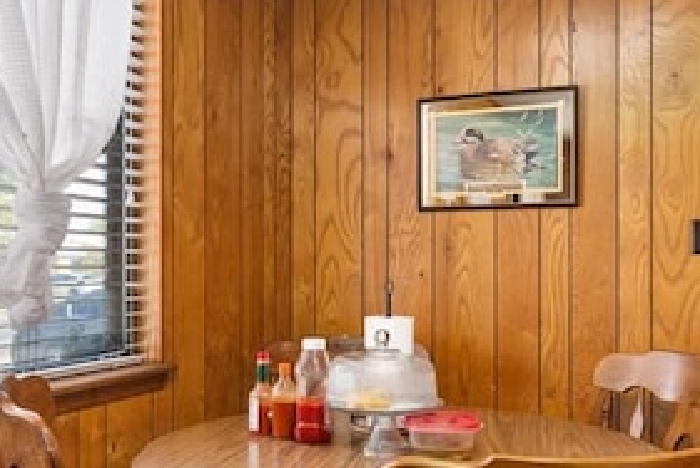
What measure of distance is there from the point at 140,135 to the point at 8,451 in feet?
4.06

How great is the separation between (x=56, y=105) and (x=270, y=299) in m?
1.33

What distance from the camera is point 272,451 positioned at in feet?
5.72

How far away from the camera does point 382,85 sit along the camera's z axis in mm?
3035

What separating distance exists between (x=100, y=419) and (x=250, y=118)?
4.15ft

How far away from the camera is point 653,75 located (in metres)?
2.69

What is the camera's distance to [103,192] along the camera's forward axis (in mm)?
2221

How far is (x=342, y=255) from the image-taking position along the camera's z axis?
10.0 feet

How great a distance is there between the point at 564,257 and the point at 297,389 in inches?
48.6

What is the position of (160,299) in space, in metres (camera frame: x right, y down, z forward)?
(-0.57, 0.20, 2.31)

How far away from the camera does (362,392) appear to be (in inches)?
75.2

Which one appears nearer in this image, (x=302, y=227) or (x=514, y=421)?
(x=514, y=421)

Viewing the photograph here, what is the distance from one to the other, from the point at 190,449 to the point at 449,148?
1.59 metres

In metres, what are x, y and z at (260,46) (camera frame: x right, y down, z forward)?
(-0.33, -0.68, 2.93)

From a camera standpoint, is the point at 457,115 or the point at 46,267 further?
the point at 457,115

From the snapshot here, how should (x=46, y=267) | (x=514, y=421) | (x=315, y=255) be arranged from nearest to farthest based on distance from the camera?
(x=46, y=267) → (x=514, y=421) → (x=315, y=255)

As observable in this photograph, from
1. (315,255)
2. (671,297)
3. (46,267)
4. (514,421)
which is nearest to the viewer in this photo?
(46,267)

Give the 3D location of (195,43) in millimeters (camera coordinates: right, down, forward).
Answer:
(-491, -596, 2507)

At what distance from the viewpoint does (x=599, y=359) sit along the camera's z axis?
270 cm

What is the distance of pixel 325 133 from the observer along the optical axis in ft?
10.2

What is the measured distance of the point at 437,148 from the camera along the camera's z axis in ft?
9.64

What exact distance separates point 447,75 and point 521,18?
321 mm

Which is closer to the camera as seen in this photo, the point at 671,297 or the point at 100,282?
the point at 100,282
